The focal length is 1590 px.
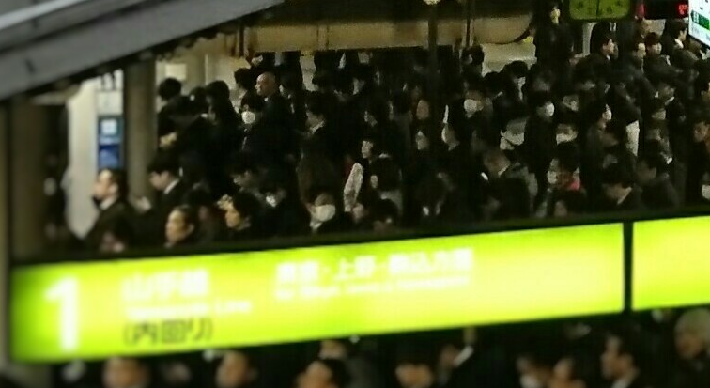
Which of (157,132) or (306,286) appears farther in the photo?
(157,132)

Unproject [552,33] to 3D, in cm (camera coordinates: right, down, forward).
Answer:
(122, -99, 970)

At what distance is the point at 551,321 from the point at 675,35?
4.10m

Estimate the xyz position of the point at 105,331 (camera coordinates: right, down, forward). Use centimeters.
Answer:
(-75, 41, 481)

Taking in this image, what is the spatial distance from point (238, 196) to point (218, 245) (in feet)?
6.27

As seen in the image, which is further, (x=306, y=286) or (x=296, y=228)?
(x=296, y=228)

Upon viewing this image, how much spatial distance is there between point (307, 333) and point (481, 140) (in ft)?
11.4

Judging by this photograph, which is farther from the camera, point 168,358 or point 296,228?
point 296,228

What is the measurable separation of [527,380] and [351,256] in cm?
83

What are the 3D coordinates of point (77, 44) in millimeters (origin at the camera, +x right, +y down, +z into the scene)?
(-800, -431, 4597)

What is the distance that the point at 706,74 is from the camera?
863 centimetres

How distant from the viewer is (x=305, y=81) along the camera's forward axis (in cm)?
934

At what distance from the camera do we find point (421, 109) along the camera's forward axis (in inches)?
357

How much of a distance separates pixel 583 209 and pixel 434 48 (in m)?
2.96

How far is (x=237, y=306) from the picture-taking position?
16.7ft

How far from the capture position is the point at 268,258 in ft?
16.9

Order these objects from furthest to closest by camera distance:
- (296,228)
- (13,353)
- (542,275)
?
(296,228) > (542,275) > (13,353)

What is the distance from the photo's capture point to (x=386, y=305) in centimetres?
529

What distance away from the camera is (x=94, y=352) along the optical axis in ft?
15.6

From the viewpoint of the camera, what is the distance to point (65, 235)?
4.88 meters

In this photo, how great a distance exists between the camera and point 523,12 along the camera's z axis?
9914mm

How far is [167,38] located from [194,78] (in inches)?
128

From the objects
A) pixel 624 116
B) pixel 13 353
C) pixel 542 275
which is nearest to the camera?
pixel 13 353
